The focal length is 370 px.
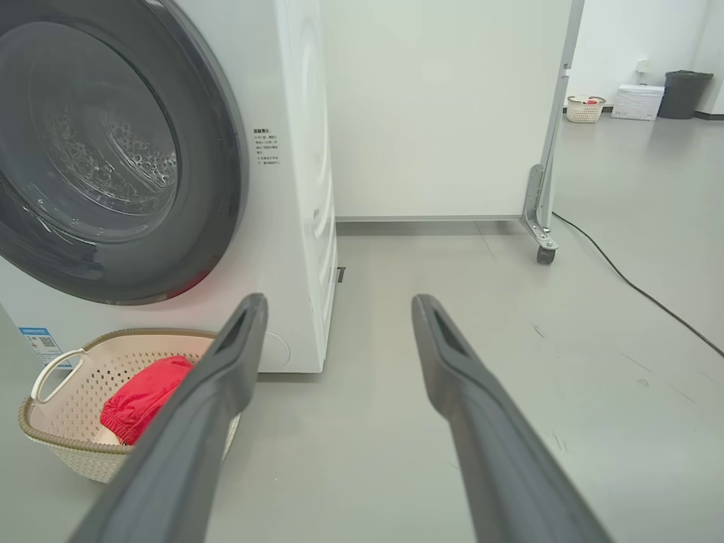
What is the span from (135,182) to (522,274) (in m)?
0.948

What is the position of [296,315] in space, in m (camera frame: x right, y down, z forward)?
(-0.113, 0.074, 0.618)

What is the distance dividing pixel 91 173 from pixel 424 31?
85.6cm

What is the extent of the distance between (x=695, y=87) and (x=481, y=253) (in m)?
2.770

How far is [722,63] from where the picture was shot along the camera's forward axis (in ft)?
8.340

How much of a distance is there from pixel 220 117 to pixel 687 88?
139.16 inches

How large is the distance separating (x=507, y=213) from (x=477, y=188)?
0.131m

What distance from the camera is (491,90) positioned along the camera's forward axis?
104.5cm

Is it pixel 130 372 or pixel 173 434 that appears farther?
pixel 130 372

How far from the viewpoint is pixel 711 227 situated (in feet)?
4.255

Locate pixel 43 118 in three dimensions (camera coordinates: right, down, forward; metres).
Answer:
(-0.462, -0.225, 0.495)

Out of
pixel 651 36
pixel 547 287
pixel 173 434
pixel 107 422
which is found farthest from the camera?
pixel 651 36

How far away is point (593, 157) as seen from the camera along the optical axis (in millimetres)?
2070

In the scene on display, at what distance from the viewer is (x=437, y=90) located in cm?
104.7

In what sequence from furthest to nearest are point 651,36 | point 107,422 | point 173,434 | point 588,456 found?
point 651,36 > point 588,456 > point 107,422 > point 173,434

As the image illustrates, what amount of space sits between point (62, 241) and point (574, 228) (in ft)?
4.656

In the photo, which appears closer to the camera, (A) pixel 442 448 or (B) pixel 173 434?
(B) pixel 173 434

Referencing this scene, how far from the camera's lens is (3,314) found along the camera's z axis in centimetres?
90.1

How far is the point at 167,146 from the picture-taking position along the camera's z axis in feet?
1.659

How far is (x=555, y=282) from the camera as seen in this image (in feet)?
3.328

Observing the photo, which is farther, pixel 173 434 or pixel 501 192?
pixel 501 192

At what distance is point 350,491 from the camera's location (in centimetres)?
52.2

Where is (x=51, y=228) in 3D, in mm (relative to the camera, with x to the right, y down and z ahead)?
(-495, -72, 540)
